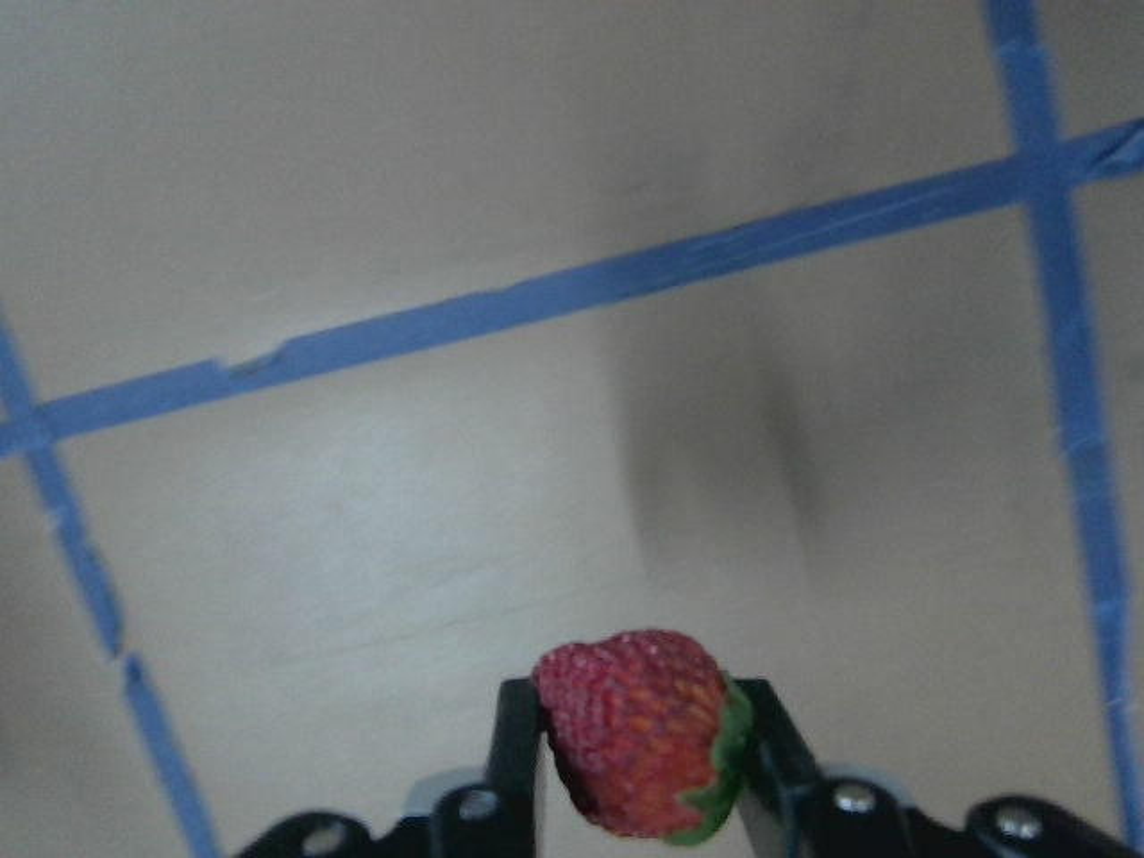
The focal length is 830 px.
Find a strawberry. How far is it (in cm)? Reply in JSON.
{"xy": [649, 724], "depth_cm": 12.7}
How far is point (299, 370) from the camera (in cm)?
19.7
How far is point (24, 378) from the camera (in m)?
0.202
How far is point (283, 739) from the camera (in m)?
0.219
